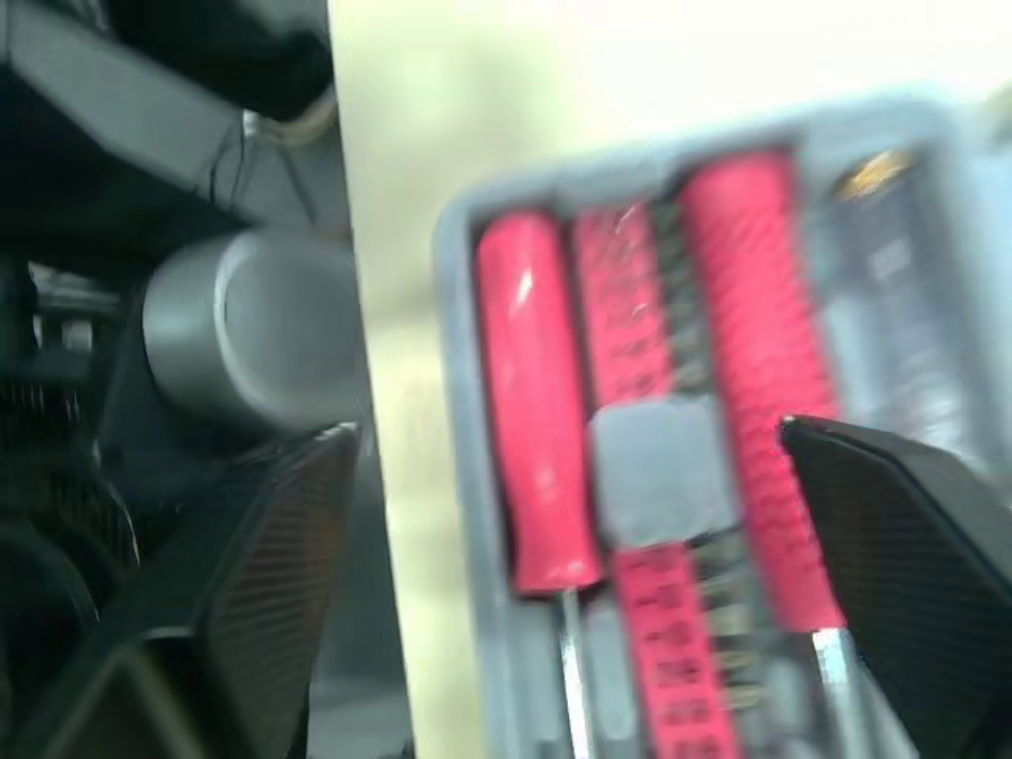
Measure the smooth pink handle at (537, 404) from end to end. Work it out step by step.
Real size ≈ 9.0 cm
Edges: (515, 214), (559, 590)
Size in the image = √((559 − 515)² + (590 − 214)²) = 379 px
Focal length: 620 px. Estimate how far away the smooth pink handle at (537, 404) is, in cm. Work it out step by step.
Distance from the camera = focal length × real size / size in the image = 620 × 9.0 / 379 = 14.7 cm
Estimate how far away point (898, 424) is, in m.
0.13
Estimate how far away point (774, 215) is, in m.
0.14
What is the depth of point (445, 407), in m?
0.17
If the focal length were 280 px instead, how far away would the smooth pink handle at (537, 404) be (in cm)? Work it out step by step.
Distance from the camera = focal length × real size / size in the image = 280 × 9.0 / 379 = 6.6 cm
